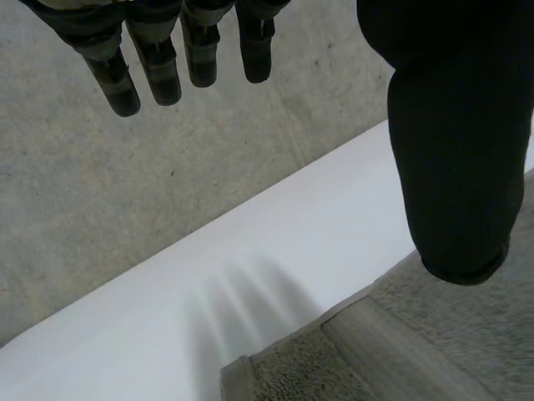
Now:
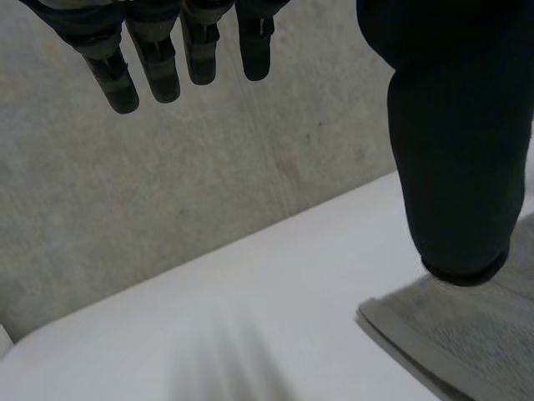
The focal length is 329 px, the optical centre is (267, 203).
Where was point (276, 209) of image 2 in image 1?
[288, 158]
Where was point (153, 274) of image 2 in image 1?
[148, 254]
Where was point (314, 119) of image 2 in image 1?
[322, 39]
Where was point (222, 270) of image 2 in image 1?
[233, 237]
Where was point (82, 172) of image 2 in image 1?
[34, 134]
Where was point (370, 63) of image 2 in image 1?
out of view
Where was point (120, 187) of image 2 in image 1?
[89, 149]
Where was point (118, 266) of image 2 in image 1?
[104, 249]
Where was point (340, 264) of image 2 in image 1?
[392, 208]
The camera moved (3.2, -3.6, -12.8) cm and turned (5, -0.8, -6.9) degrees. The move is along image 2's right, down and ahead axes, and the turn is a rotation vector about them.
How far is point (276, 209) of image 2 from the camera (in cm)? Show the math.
Same point in image 1: (288, 158)
Lens distortion: small
Without the rotation = (288, 158) rotated by (-5, 0.8, 6.9) degrees = (296, 190)
Parallax in x = 296 - 276 = 20 px
Pixels from centre = 296 - 267 = 29 px
Depth = (focal length × move right - pixels from centre × move ahead) / parallax = (329 × 3.2 - 29 × (-12.8)) / 20 = (1052.8 - (-371.2)) / 20 = 1424 / 20 = 71.2 cm
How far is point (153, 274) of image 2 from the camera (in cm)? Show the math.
Same point in image 1: (148, 254)
Lens distortion: small
Without the rotation = (148, 254) rotated by (-5, 0.8, 6.9) degrees = (144, 269)
Parallax in x = 144 - 153 = -9 px, too small to triangulate
Estimated depth ≈ 64.6 cm
